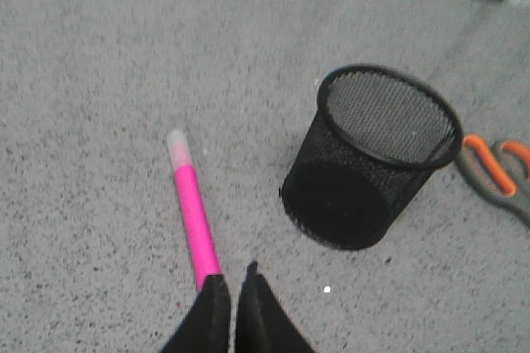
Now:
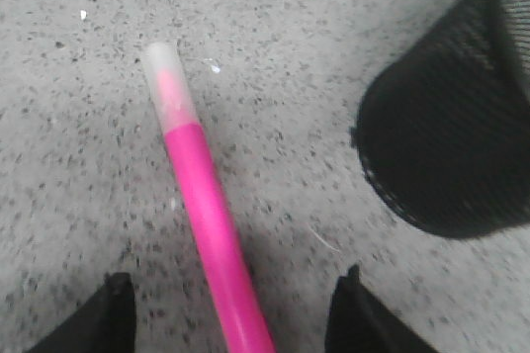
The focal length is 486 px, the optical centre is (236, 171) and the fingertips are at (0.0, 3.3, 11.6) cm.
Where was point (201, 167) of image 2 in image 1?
[192, 186]
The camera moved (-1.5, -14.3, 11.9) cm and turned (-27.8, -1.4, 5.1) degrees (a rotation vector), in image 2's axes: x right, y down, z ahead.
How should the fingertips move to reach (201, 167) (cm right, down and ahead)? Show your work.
Match in image 1: (192, 186)
Lens distortion: small
Without the rotation = (192, 186) rotated by (27.8, 1.4, -5.1) degrees = (190, -62)
Parallax in y = -62 - 167 = -229 px
Pixels from centre = -62 - 171 = -233 px
Depth = (focal length × move down - pixels from centre × move ahead) / parallax = (486 × (-14.3) - (-233) × 11.9) / (-229) = (-6949.8 - (-2772.7)) / (-229) = -4177.1 / (-229) = 18.2 cm
Right of the camera = (x - centre x) × depth / focal length = (201 - 236) × 18.2 / 486 = -1.3 cm
Down from the camera = (y - centre y) × depth / focal length = (167 - 171) × 18.2 / 486 = -0.1 cm
Offset = (right, down, depth) - fingertips = (-1.3, -0.1, 18.2) - (0.0, 3.3, 11.6) = (-1.3, -3.4, 6.6) cm
Would closing now pinch that exact spot? no
